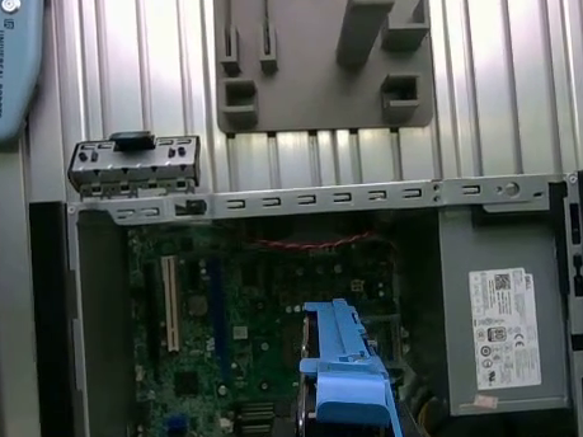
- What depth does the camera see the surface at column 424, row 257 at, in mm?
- 369 millimeters
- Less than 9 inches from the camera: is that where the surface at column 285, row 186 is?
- no
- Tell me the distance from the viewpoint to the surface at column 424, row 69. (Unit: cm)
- 49 centimeters
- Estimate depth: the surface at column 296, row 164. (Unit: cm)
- 49 centimeters
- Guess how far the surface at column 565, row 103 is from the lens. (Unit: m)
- 0.49 meters
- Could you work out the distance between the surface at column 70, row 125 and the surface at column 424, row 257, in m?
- 0.36 meters
